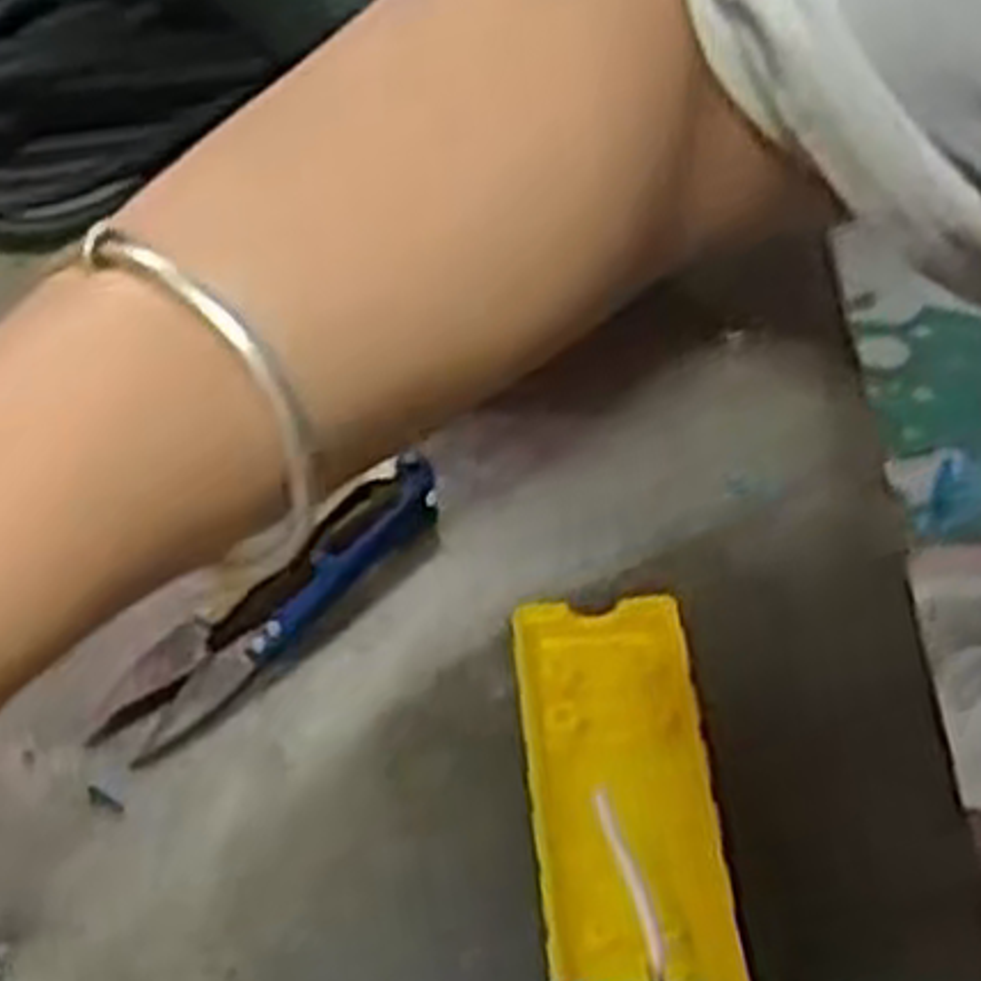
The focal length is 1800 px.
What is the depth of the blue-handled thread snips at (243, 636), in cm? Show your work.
Endpoints: (91, 751), (434, 471)
True span ≈ 10.0 cm
Span in the image = √((434 − 91)² + (751 − 471)²) = 443 px
Depth = focal length × true span ÷ span in the image = 1800 × 10.0 ÷ 443 = 40.6 cm
